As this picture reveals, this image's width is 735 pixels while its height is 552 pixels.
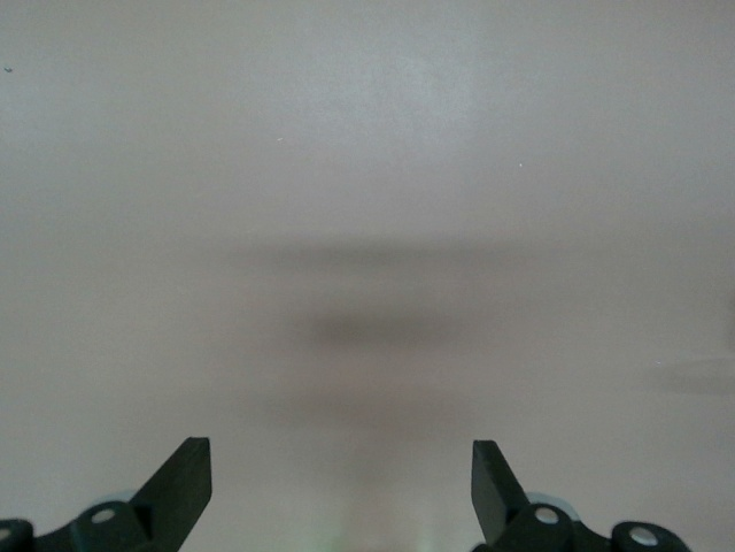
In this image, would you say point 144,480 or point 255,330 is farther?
point 144,480

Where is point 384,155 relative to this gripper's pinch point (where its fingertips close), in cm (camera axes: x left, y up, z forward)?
(-2.5, 20.3, 33.6)

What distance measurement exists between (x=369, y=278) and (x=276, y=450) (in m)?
0.283

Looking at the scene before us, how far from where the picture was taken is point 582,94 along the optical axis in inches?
18.58

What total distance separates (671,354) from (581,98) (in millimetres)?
334

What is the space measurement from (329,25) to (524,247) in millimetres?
326

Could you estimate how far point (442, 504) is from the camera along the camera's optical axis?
2.084ft

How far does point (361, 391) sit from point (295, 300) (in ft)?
0.490

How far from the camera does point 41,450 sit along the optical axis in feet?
2.101

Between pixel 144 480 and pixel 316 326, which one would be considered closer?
pixel 316 326

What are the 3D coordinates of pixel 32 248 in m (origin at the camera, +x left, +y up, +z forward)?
(0.424, 0.040, 0.552)

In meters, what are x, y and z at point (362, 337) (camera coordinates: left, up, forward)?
(0.011, -0.072, 0.566)

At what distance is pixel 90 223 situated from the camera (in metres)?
0.539

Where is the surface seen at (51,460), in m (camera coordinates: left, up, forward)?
(0.468, -0.263, 0.646)

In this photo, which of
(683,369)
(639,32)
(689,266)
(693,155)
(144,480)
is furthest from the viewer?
(144,480)

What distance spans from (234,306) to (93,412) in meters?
0.270

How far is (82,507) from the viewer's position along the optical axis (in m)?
0.670

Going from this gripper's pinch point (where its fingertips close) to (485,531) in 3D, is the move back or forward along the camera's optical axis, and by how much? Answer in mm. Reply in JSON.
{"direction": "back", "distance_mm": 30}

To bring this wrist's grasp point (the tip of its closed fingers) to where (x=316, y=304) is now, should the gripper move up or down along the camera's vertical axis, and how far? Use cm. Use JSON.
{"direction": "up", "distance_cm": 3.3}

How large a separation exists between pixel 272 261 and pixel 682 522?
2.207ft

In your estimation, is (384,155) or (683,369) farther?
(683,369)

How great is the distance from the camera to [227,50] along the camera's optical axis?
0.476 metres

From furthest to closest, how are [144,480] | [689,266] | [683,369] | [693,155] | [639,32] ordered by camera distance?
[144,480] > [683,369] > [689,266] > [693,155] > [639,32]

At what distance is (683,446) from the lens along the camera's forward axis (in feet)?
1.934

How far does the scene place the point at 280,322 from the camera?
0.566m

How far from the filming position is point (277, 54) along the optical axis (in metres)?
0.475

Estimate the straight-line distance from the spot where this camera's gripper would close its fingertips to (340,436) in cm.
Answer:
47.1
